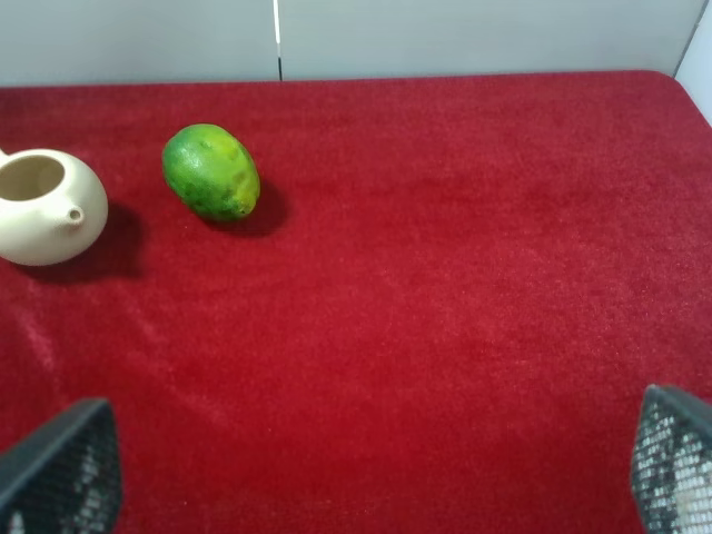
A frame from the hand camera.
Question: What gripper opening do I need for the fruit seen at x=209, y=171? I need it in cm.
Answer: I'd put it at 8.0 centimetres.

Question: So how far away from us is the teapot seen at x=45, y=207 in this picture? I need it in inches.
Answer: Close to 17.7 inches.

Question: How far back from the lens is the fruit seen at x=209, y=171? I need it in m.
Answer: That's 0.491 metres.

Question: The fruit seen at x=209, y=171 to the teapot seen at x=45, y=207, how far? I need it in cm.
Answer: I get 11.1 centimetres.

